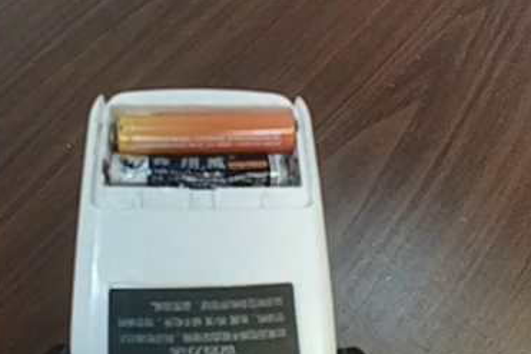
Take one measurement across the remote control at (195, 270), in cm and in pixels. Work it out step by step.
True span ≈ 5.3 cm
Endpoints: (73, 270), (329, 270)
Apparent span = 329 − 73 = 256 px
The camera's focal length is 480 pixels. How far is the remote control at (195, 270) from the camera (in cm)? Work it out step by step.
Depth = focal length × true span / apparent span = 480 × 5.3 / 256 = 9.9 cm
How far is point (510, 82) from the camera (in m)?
0.22
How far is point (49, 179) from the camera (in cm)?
28.2
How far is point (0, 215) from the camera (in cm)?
27.9
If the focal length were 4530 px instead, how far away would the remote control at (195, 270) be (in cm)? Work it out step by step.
Depth = focal length × true span / apparent span = 4530 × 5.3 / 256 = 93.8 cm
